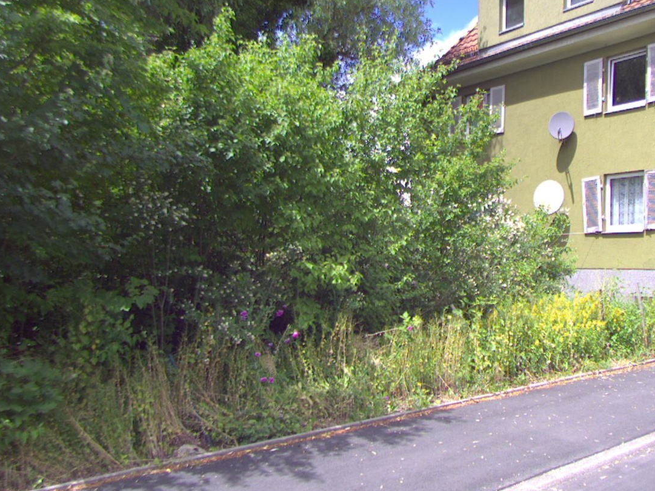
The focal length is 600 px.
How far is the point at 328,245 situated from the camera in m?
7.82

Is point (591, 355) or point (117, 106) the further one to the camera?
point (591, 355)

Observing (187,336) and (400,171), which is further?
(400,171)

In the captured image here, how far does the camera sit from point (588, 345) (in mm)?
8218

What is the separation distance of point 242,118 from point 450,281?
3.92m

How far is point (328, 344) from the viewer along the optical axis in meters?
6.55

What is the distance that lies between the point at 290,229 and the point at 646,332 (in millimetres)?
6321

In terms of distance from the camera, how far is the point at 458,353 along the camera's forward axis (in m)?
6.80

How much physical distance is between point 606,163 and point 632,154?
62cm

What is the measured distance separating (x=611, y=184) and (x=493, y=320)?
8063 mm

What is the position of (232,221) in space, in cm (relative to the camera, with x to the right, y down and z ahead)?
(-98, -24, 637)

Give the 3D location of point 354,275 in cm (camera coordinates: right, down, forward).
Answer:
(27, 29, 603)

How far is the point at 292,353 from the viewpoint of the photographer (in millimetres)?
6331

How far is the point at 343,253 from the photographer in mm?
6961

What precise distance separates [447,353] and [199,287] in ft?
10.1

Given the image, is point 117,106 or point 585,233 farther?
point 585,233

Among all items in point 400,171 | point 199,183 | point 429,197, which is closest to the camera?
point 199,183

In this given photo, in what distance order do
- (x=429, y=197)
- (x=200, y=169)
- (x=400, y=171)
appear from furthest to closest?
1. (x=429, y=197)
2. (x=400, y=171)
3. (x=200, y=169)

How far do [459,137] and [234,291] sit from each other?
461 cm

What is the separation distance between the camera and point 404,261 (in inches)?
336

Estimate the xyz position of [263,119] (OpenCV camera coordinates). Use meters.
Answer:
(-0.71, -1.35, 6.82)

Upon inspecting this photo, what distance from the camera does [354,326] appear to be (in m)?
7.54

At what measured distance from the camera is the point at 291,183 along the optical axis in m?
6.59
